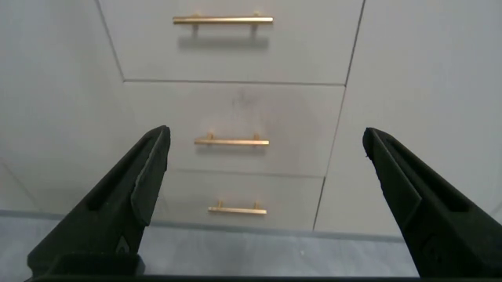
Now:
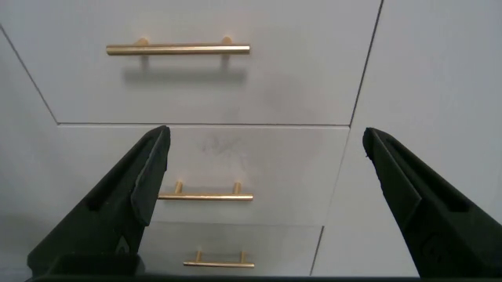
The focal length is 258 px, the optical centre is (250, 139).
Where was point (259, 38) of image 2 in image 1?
[279, 14]
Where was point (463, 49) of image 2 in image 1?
[427, 23]
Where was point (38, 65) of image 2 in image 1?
[120, 32]
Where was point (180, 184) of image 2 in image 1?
[211, 135]
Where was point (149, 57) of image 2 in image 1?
[198, 26]
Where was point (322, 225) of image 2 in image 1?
[324, 176]
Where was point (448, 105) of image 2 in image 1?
[419, 68]
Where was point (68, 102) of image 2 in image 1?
[136, 61]
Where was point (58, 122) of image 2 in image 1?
[124, 79]
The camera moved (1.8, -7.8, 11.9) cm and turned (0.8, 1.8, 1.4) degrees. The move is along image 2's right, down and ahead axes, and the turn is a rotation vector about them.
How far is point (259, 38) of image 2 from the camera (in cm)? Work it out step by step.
Match in image 1: (279, 14)
Lens distortion: small
Without the rotation = (279, 14) rotated by (-0.8, -1.8, -1.4) degrees = (268, 18)
Parallax in y = 18 - 38 = -20 px
Pixels from centre = 18 - 139 = -121 px
Depth = (focal length × move down - pixels from centre × move ahead) / parallax = (258 × (-7.8) - (-121) × 11.9) / (-20) = (-2012.4 - (-1439.9)) / (-20) = -572.5 / (-20) = 28.6 cm
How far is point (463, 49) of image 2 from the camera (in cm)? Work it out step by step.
Match in image 1: (427, 23)
Lens distortion: small
Without the rotation = (427, 23) rotated by (-0.8, -1.8, -1.4) degrees = (412, 26)
Parallax in x = 412 - 463 = -51 px
Pixels from centre = 412 - 250 = 162 px
Depth = (focal length × move right - pixels from centre × move ahead) / parallax = (258 × 1.8 - 162 × 11.9) / (-51) = (464.4 - 1927.8) / (-51) = -1463.4 / (-51) = 28.7 cm
